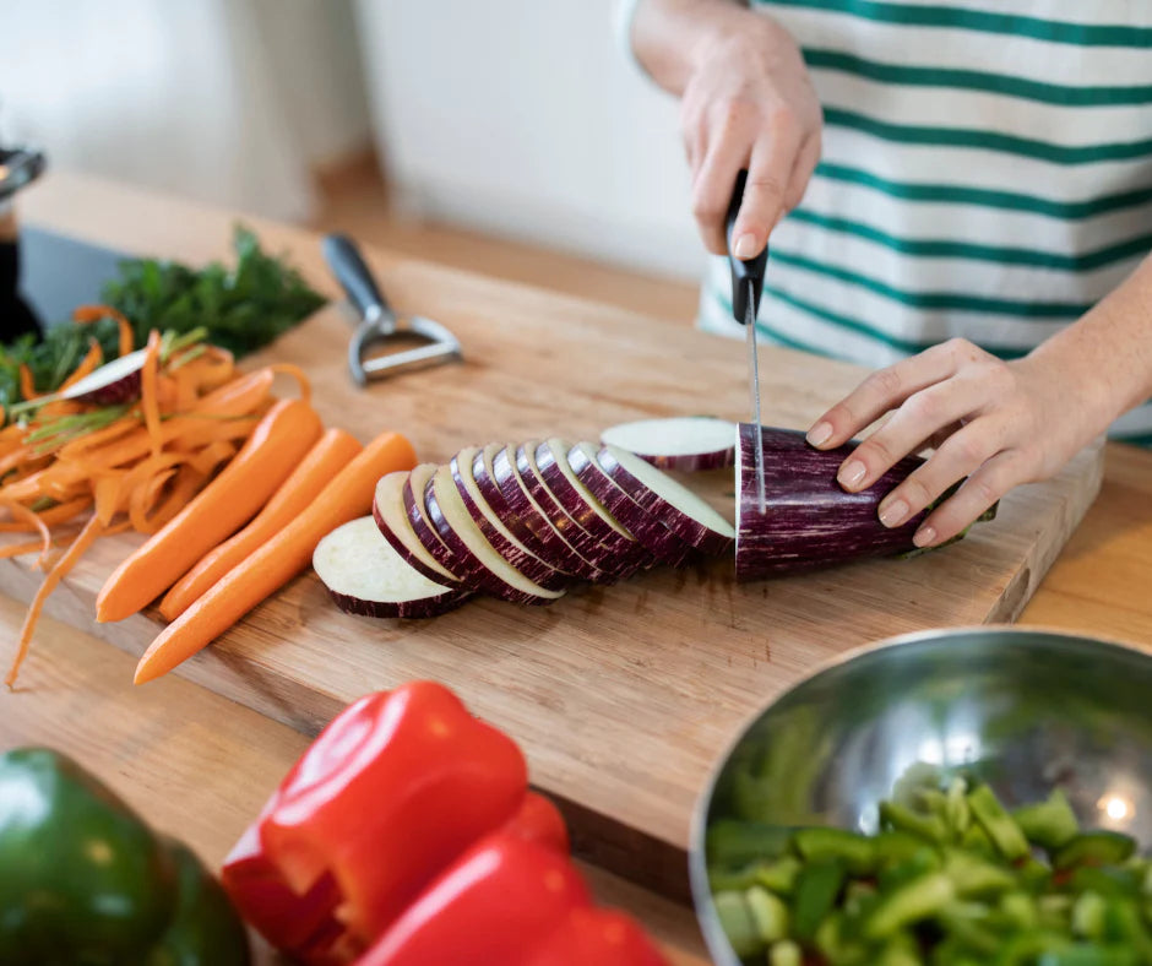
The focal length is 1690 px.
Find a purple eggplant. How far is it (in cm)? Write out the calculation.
Position in the image: (811, 509)
Edge pixels: (738, 497), (990, 516)
Size in the image = √((990 - 738)² + (516 - 497)²) = 253 px
Physical size ≈ 12.5 cm
Depth = focal length · physical size / size in the image = 1690 · 12.5 / 253 = 83.5 cm
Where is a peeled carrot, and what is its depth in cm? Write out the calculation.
Position in the image: (275, 558)
Edge pixels: (135, 680), (407, 440)
Size in the image = √((407 - 135)² + (680 - 440)²) = 363 px
Physical size ≈ 18.8 cm
Depth = focal length · physical size / size in the image = 1690 · 18.8 / 363 = 87.5 cm
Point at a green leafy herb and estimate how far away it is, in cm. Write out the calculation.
Position in the image: (216, 297)
Edge pixels: (103, 294), (321, 299)
Size in the image = √((321 - 103)² + (299 - 294)²) = 218 px
Physical size ≈ 14.2 cm
Depth = focal length · physical size / size in the image = 1690 · 14.2 / 218 = 110.1 cm
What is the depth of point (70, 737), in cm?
82.3
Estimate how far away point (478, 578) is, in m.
0.84
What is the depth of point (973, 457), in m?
0.82
